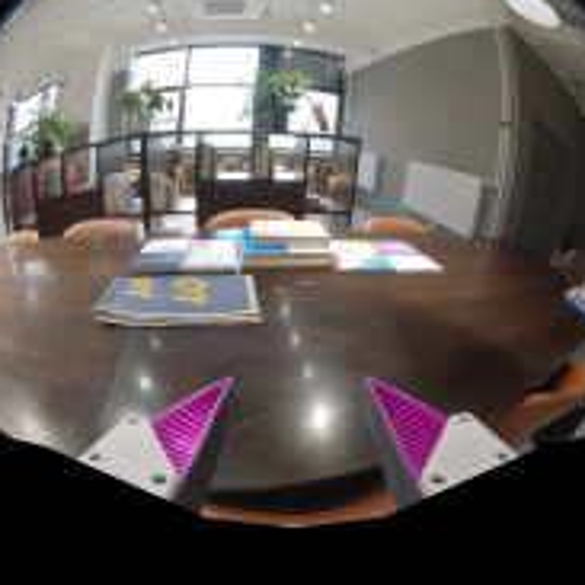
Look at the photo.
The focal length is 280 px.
Operator: What depth does the camera see pixel column 222, row 270 at?
A: 5.9ft
B: 1.5ft
C: 3.7ft
D: 2.4ft
Robot: D
Operator: Judging from the image, how far is pixel column 94, row 270 from pixel column 369, row 107?
A: 8.9ft
B: 17.4ft
Robot: B
Operator: Who's closer to the camera, pixel column 426, row 87 or pixel column 513, row 231?
A: pixel column 513, row 231
B: pixel column 426, row 87
Robot: A
